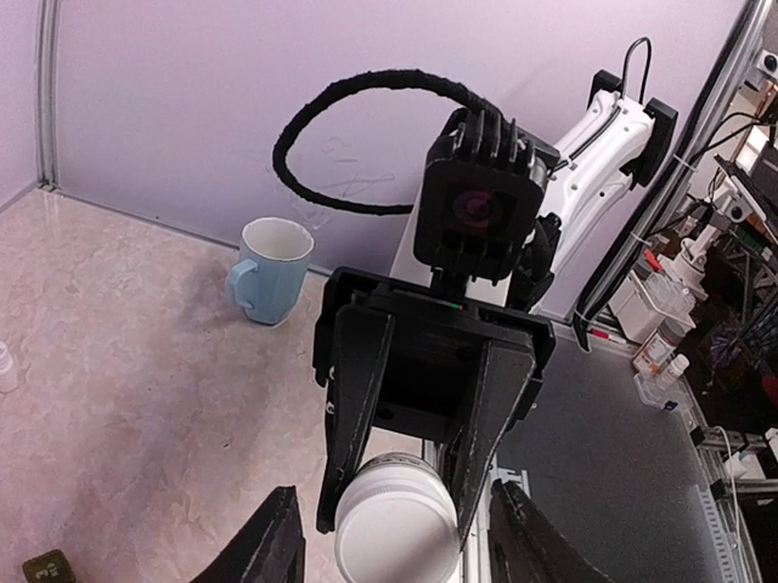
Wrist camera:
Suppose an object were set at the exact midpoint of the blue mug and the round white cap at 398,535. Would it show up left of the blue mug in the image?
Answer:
No
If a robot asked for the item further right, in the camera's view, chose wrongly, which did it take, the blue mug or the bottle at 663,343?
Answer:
The blue mug
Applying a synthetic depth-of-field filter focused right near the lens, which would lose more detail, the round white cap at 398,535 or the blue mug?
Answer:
The blue mug
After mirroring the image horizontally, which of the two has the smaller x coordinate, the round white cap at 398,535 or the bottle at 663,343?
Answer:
The bottle
